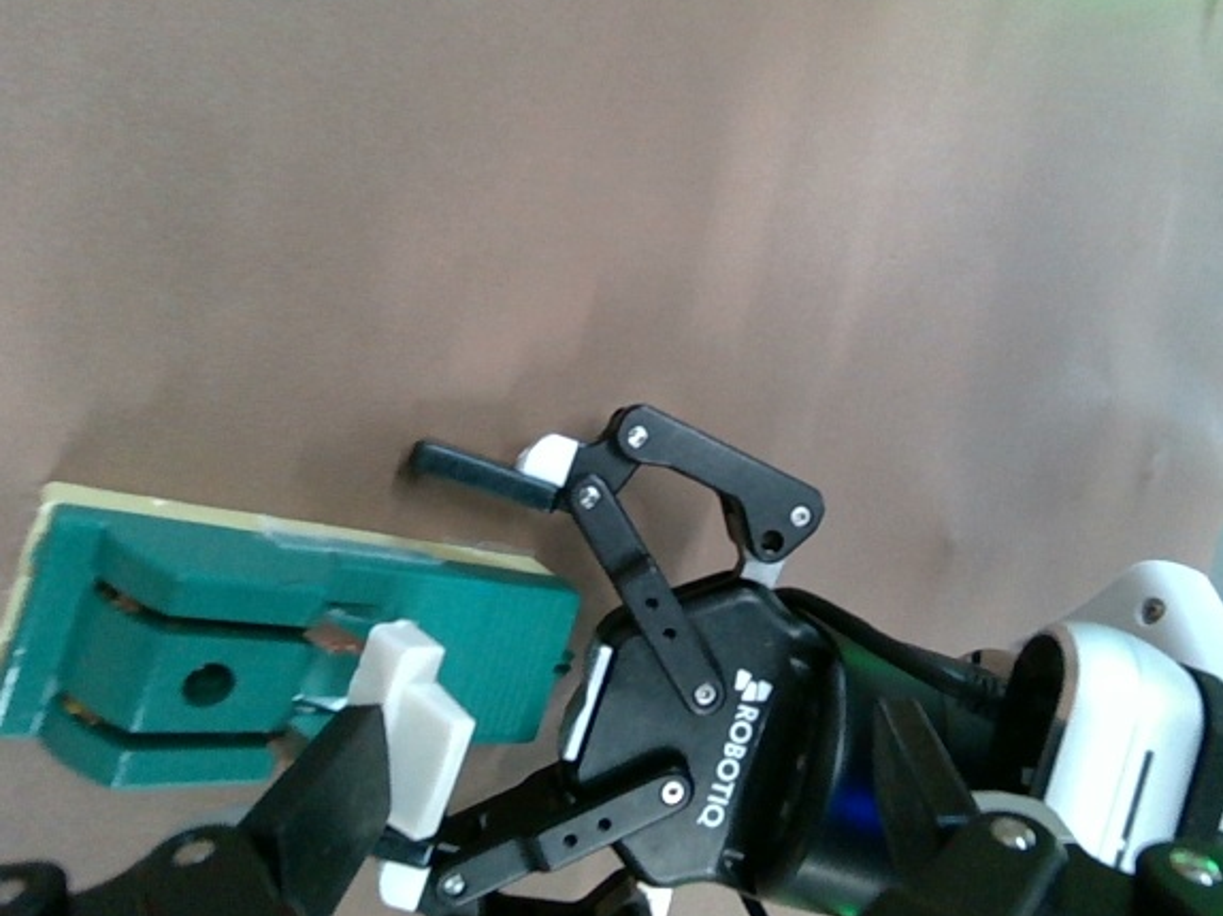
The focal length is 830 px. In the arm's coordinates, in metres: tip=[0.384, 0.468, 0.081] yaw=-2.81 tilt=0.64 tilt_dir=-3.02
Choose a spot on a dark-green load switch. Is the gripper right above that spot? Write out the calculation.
Dark-green load switch: pixel (182, 635)
Going straight down, the gripper lands at: (508, 608)
Error right in the picture ≈ -0.071 m
Error up in the picture ≈ 0.023 m (measured in the arm's xy plane; from this camera angle, the point appears below the landing spot)
Picture right, in the arm's axes = (cos(yaw), sin(yaw)) = (cos(-2.81), sin(-2.81)) = (-0.946, -0.326)
Picture up, in the arm's axes = (-sin(yaw), cos(yaw)) = (0.326, -0.946)
Move = error right × picture right + error up × picture up = -0.071 × (-0.946, -0.326) + 0.023 × (0.326, -0.946) = (0.075, 0.001) m
Goal = tip + move = (0.384, 0.468) + (0.075, 0.001) = (0.459, 0.469) m
Length of the move = √(0.075² + 0.001²) = 0.075 m
Lined up (within 0.02 m)? 0.075 ≥ 0.02, so no
